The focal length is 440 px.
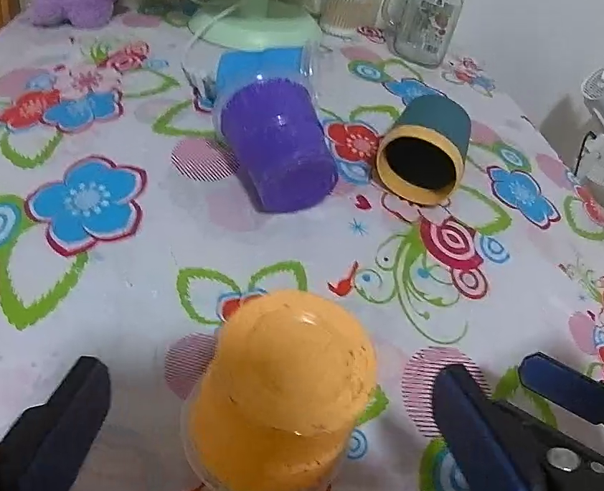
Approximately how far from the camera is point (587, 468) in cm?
6.8

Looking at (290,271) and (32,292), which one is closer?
(32,292)

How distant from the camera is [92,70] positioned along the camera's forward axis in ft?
1.292

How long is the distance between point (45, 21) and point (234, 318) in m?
0.547

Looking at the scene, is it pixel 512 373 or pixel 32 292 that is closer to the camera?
pixel 32 292

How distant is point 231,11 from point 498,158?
1.204 feet

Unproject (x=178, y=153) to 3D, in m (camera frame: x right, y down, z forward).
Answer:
(-0.094, -0.070, 0.322)

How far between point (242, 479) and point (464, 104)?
48.8 centimetres

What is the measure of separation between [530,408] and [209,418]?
0.643 feet

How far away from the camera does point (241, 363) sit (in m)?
0.132

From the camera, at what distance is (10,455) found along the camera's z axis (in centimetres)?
6.5

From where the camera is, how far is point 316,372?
0.136 m

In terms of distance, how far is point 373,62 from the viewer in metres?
0.527

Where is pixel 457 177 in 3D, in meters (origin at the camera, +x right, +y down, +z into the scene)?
(0.115, -0.049, 0.309)

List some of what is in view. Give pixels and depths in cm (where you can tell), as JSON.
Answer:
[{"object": "small cotton-swab pot", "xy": [345, 6], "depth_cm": 54.5}, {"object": "blue cup", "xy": [263, 69]}, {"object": "orange cup", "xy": [280, 403], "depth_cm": 12.6}, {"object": "purple cup", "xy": [280, 144], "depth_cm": 26.8}, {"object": "flowered tablecloth", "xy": [118, 285], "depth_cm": 23.4}]

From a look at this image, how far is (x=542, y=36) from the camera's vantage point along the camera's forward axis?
0.687m

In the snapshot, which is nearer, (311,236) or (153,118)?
(311,236)

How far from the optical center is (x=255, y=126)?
276 millimetres
